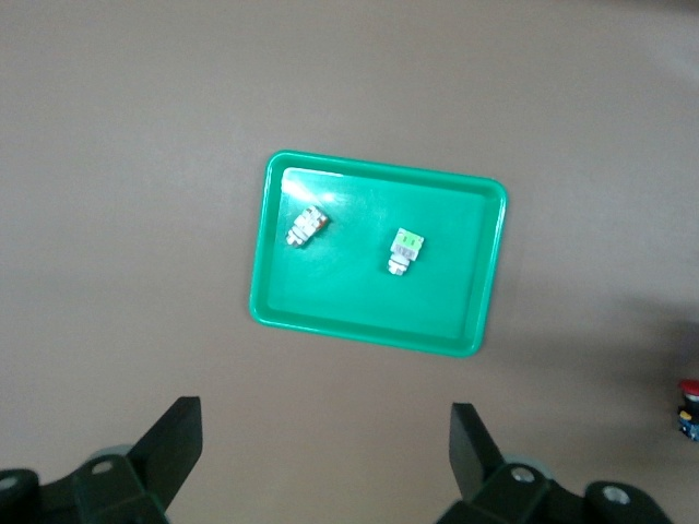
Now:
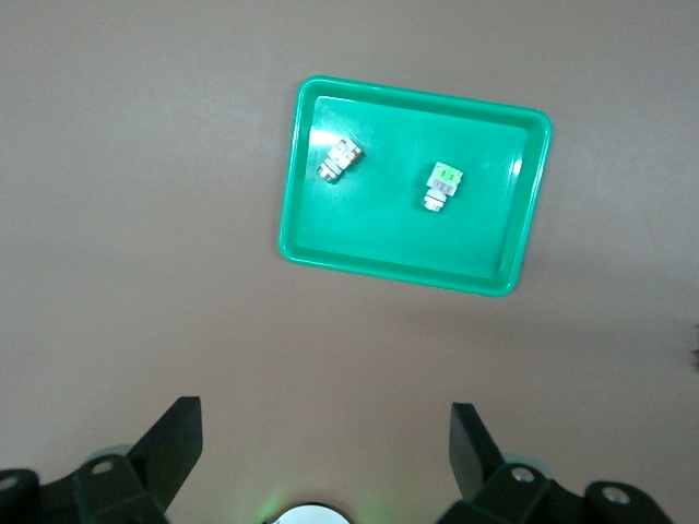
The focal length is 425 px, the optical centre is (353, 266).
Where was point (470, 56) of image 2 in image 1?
[427, 130]
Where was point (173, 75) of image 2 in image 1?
[152, 150]
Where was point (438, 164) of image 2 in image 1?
[400, 230]
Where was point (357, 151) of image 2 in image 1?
[323, 219]
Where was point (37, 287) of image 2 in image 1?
[16, 349]
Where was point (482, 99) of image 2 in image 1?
[440, 169]
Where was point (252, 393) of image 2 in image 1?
[224, 455]
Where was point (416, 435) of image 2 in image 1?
[389, 498]
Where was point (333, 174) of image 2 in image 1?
[300, 240]
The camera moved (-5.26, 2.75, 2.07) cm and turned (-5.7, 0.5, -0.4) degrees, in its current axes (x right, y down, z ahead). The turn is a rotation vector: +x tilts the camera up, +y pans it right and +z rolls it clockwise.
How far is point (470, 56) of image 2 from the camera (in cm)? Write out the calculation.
Same point in image 1: (427, 130)
Lens distortion: small
Without the rotation = (427, 130) rotated by (5.7, -0.5, 0.4) degrees = (427, 82)
Disparity in x = 427 - 470 = -43 px
Pixels from centre = 427 - 353 = 74 px
Depth = (focal length * move right - pixels from centre * move ahead) / disparity = (425 * (-5.26) - 74 * 2.07) / (-43) = (-2235.5 - 153.18) / (-43) = -2388.68 / (-43) = 55.6 cm
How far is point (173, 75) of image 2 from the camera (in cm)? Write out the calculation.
Same point in image 1: (152, 150)
Lens distortion: small
Without the rotation = (152, 150) rotated by (5.7, -0.5, 0.4) degrees = (142, 101)
Disparity in x = 142 - 173 = -31 px
Pixels from centre = 142 - 353 = -211 px
Depth = (focal length * move right - pixels from centre * move ahead) / disparity = (425 * (-5.26) - (-211) * 2.07) / (-31) = (-2235.5 - (-436.77)) / (-31) = -1798.73 / (-31) = 58.0 cm
